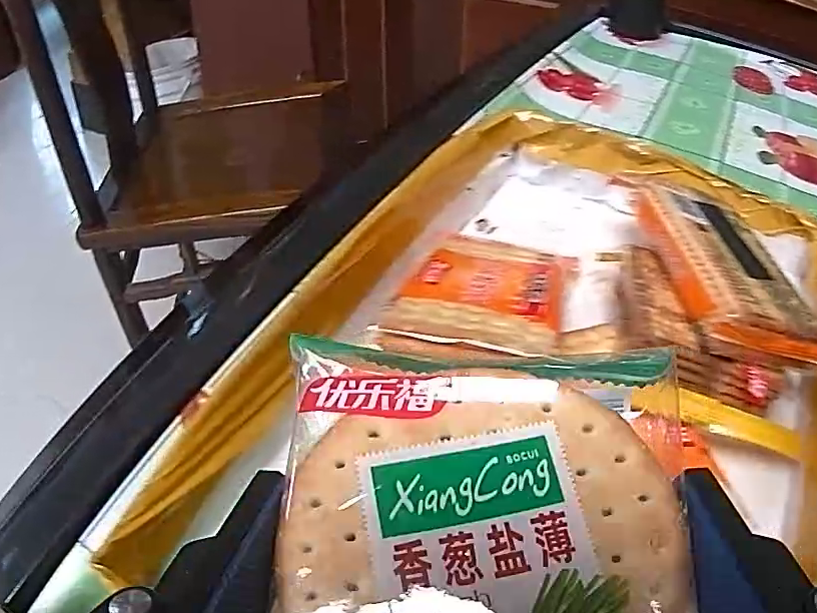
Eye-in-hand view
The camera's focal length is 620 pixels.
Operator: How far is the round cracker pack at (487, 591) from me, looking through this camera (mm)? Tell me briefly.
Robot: Looks like 94 millimeters.
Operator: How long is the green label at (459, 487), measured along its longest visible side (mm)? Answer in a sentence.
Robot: It's 32 millimeters long.
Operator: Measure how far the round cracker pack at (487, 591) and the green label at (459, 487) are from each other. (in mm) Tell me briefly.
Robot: Around 19 millimeters, point to point.
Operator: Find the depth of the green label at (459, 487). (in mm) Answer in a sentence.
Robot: The depth is 104 millimeters.
